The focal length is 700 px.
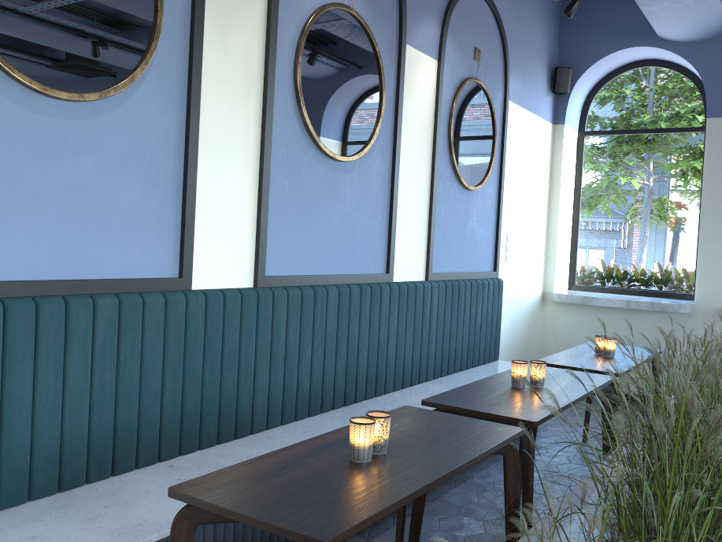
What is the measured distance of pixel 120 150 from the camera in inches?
106

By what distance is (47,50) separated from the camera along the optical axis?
241 centimetres

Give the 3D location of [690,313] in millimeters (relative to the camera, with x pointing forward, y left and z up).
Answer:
(6326, -3009, -391)

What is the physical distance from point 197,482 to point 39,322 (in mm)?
952

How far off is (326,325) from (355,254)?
1.75 feet

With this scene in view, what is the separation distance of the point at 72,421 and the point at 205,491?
3.27ft

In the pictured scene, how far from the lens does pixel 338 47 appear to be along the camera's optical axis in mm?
3826

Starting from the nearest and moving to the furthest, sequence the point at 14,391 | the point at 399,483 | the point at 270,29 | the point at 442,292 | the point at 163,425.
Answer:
the point at 399,483 → the point at 14,391 → the point at 163,425 → the point at 270,29 → the point at 442,292

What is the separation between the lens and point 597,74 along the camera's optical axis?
704 centimetres

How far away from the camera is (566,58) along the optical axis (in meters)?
6.93

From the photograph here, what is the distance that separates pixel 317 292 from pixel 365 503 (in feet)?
6.70

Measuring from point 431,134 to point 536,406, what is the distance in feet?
8.05

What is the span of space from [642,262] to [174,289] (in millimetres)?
5457

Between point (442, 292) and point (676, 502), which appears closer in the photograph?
point (676, 502)

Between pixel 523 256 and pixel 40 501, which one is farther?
pixel 523 256

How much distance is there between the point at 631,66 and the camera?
704 centimetres

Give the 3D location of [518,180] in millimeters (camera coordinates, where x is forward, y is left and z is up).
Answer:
(6272, -1423, 821)

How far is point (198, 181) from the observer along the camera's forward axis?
3053 millimetres

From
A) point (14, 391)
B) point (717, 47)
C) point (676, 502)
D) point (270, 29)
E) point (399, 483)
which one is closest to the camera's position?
point (676, 502)

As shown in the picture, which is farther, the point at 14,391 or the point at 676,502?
the point at 14,391

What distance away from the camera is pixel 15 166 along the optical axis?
2.36 meters

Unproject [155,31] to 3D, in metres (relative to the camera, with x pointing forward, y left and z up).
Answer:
(2.77, 0.81, 0.95)

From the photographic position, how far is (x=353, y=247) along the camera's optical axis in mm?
4102
